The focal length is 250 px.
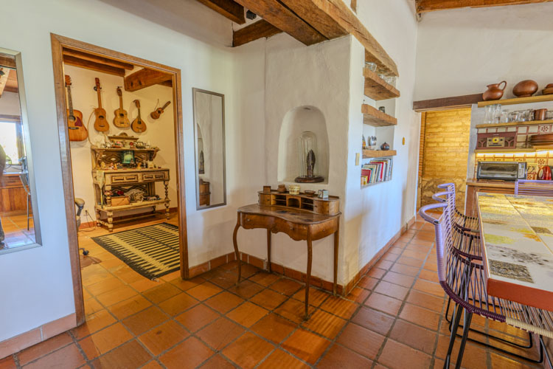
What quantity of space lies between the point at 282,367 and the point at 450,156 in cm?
612

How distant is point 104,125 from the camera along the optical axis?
4.45 meters

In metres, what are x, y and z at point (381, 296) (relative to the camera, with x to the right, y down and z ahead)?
(0.97, 1.04, 2.34)

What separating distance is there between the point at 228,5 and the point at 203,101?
3.33ft

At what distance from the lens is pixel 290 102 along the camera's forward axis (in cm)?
252

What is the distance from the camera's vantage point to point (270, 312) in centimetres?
210

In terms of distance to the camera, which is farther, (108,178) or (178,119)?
(108,178)

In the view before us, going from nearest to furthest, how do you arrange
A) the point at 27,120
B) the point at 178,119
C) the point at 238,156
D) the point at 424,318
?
1. the point at 27,120
2. the point at 424,318
3. the point at 178,119
4. the point at 238,156

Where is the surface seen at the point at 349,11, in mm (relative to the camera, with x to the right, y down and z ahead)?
(587, -1383, 2021)

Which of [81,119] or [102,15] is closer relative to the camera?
[102,15]

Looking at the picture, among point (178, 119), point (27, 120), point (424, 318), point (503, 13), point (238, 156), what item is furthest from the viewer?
point (503, 13)

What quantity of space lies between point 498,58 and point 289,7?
3972 millimetres

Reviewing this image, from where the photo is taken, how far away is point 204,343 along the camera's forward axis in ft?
5.78

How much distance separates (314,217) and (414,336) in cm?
110

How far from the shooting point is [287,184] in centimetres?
265

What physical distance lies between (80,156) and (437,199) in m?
5.21

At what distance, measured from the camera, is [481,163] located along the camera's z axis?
4016 mm

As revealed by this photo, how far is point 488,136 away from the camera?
394cm

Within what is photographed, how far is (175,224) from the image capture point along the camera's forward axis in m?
4.63

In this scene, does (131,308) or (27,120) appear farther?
(131,308)

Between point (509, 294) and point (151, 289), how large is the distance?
2654mm

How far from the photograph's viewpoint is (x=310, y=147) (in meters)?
2.70

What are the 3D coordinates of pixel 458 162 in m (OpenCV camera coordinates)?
(4.15, -0.50, 5.77)
